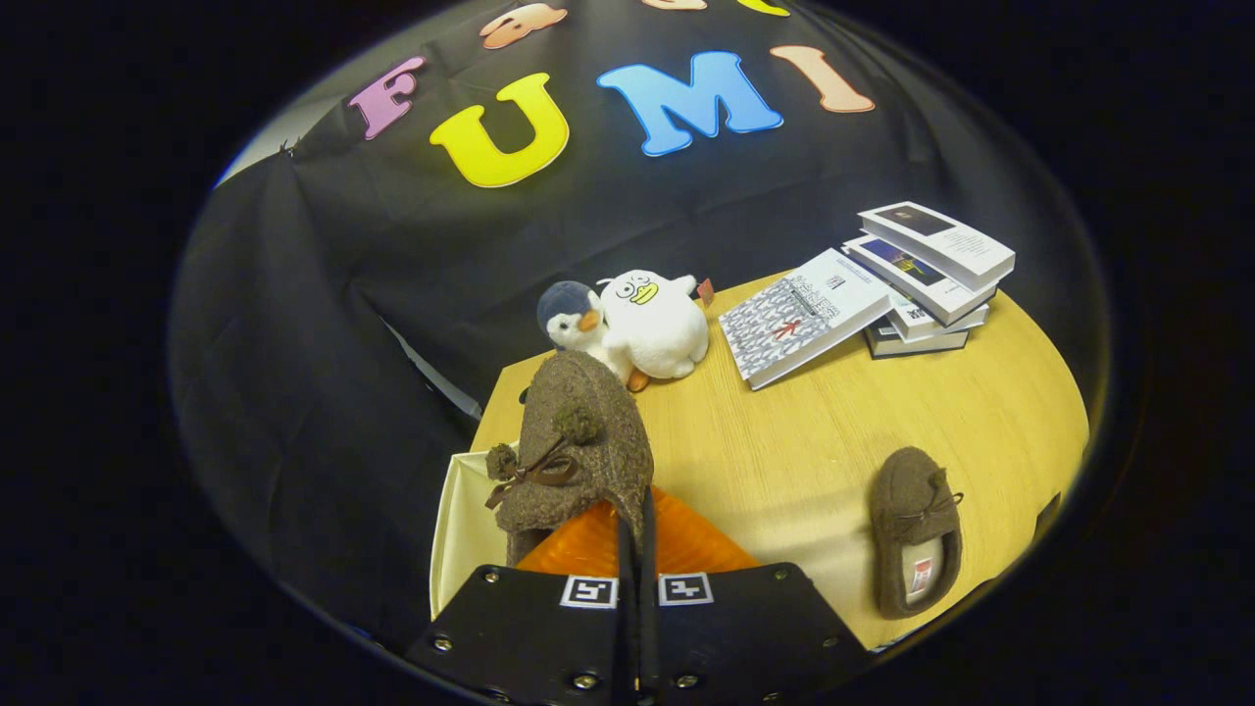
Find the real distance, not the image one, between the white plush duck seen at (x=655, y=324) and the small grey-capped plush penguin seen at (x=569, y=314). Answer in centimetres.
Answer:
12.5
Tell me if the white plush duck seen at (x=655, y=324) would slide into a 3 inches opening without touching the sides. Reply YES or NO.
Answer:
NO
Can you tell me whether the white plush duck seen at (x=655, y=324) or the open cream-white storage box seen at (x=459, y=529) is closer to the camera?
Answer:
open cream-white storage box
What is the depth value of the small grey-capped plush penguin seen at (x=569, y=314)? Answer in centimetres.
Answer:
43.7
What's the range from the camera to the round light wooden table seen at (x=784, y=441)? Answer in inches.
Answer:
14.1
